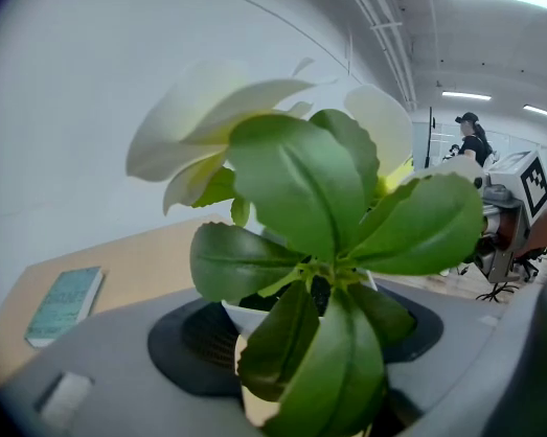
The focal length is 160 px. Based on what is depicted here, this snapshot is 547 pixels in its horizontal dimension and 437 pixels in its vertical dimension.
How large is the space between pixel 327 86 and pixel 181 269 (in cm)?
162.6

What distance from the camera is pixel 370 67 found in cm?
150.6

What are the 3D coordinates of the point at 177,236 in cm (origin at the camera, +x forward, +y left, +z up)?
(57.6, 37.1, -7.3)

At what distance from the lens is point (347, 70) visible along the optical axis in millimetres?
1188

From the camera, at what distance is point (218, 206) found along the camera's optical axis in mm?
830

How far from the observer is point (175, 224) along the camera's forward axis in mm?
690

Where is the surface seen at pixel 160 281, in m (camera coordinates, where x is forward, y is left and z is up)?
(0.352, 0.286, -0.160)

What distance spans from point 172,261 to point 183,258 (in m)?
0.035

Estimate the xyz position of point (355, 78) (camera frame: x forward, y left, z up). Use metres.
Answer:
(1.306, -0.915, 1.666)

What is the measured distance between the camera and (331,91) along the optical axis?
43.72 inches

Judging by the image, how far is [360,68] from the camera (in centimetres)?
134.8

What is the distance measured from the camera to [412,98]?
226.2cm

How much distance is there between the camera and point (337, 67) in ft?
3.524

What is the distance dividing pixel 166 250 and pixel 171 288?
0.193 m

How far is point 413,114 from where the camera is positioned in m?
2.777
